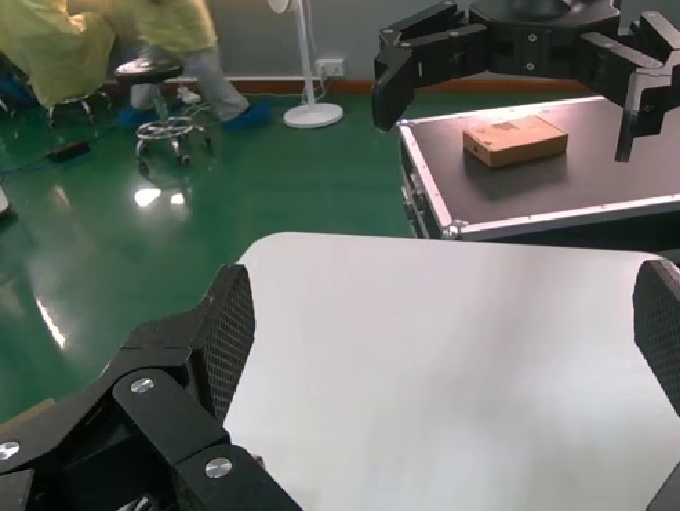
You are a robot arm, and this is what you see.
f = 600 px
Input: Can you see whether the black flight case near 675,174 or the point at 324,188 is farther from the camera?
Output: The point at 324,188 is the farther one.
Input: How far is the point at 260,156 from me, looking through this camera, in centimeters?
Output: The point at 260,156 sits about 310.4 cm away.
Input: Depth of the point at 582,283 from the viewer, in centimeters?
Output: The point at 582,283 sits about 75.4 cm away.
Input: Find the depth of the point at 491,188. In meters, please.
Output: It's 1.463 m away.
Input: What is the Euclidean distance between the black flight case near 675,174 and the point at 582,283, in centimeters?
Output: Roughly 91.3 cm.
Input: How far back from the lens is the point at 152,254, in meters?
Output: I'd estimate 2.400 m.
